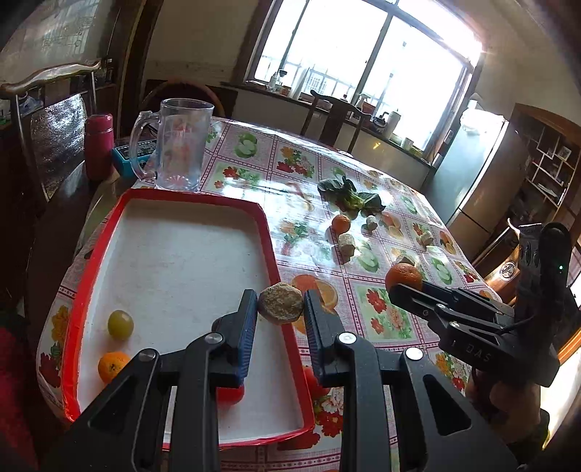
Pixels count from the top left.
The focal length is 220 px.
What depth would a depth sensor at the camera report for the point at (149, 336)? about 16.8 centimetres
Tell me the distance from the viewpoint to the point at (202, 52). about 115.6 centimetres
Out of the point at (439, 339) and the point at (353, 423), which is closer in? the point at (353, 423)
What is the distance between the point at (375, 207) and the point at (149, 336), measured point to point? about 51.7 centimetres
Can you measure the point at (439, 339) to the point at (291, 297)? about 33.4 centimetres
The point at (131, 335) is how far from the camera? about 16.0 centimetres
Report the depth value at the point at (291, 297). about 11.3 centimetres
